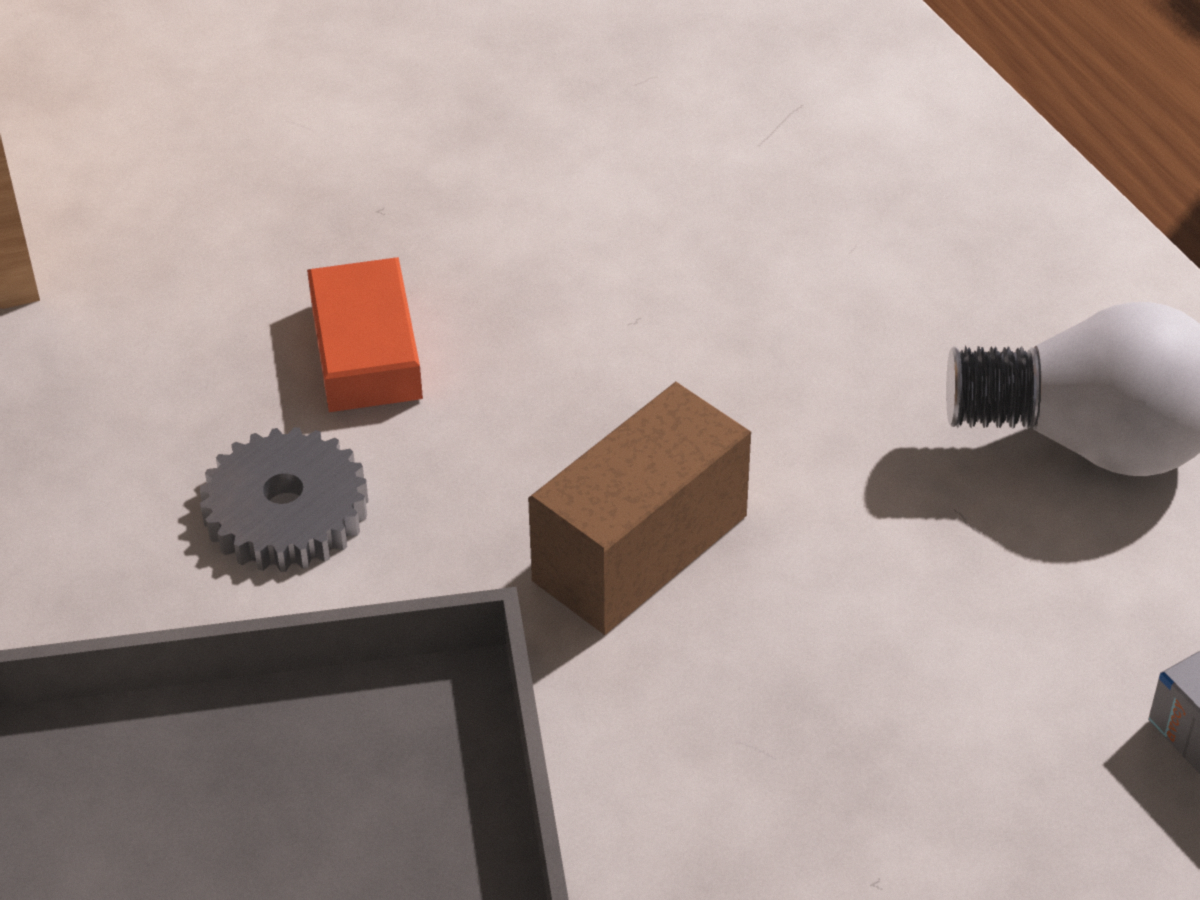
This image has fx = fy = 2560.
What's the straight distance from the spot at pixel <198, 132> over to the gear @ <292, 523> (centimetres)? Digits only. Answer: 19.7
What's the straight distance from the box @ <639, 506> over to the block @ <364, 334> (centimetres)? Digits only. Answer: 12.9
What's the straight distance from the bulb @ <1094, 388> over to the spot at pixel <603, 506> (centimetres)? Digits only. Answer: 15.4
What's the straight distance from the spot at pixel <1121, 440> over to the spot at pixel <239, 849> (centimetres)? Digits only. Answer: 28.7
What's the straight distance from the spot at pixel <753, 127> over to the spot at pixel <575, 580> (centimetres)? Digits only. Answer: 23.0
What's the z-distance of the block @ <364, 334> from the camera (centimetres)? Digits only. Answer: 81.8
how far away is the gear @ <292, 523> from the camera in this shot
Measure in centimetres. Digits only. Answer: 77.6
Okay, how far behind the box @ <639, 506> does the spot at pixel <753, 127> sit (centimetres)? Digits only. Answer: 17.1
